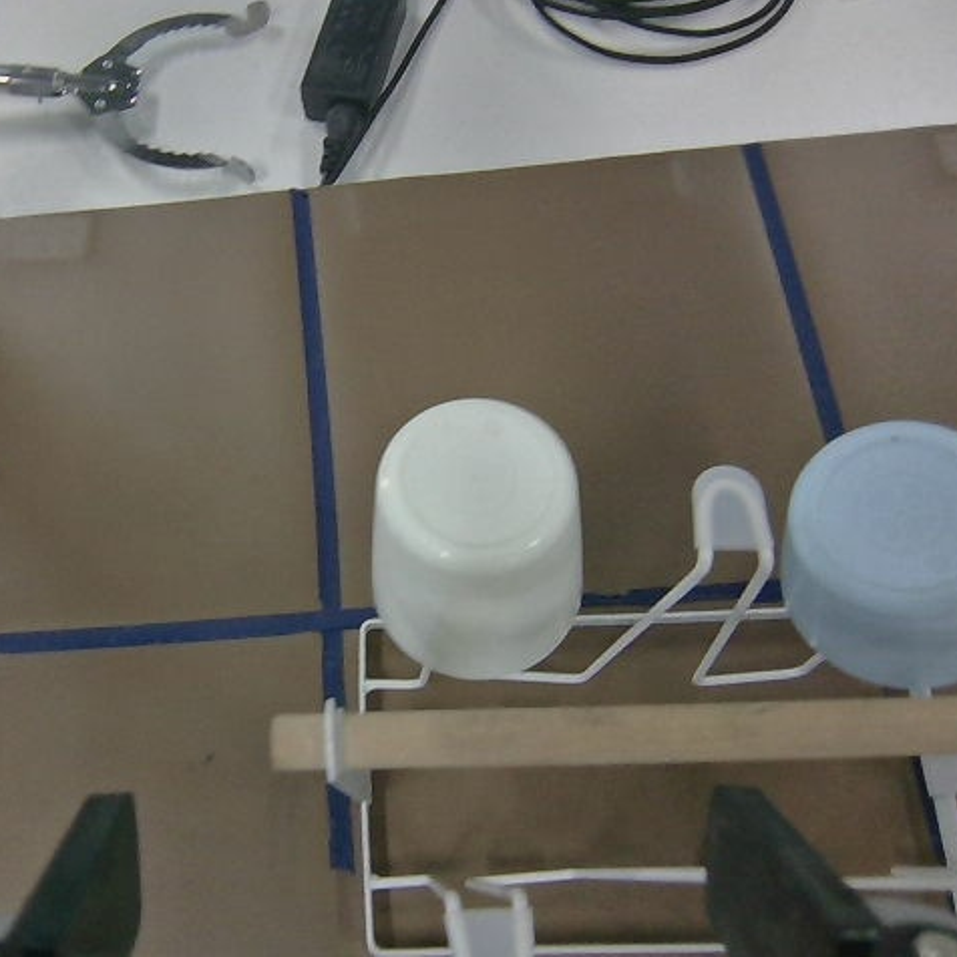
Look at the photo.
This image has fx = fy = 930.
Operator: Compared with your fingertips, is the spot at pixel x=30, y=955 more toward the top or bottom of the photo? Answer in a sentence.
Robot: The spot at pixel x=30, y=955 is closer to the bottom edge than the fingertips.
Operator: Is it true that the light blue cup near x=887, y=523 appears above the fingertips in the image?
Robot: Yes.
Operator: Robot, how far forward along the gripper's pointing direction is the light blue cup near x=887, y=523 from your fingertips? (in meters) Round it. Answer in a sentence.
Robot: The light blue cup near x=887, y=523 lies ahead of the gripper tips, along the gripper axis, by 0.11 m.
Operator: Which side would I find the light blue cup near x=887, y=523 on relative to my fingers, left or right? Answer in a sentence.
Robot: The light blue cup near x=887, y=523 lies to the gripper's right.
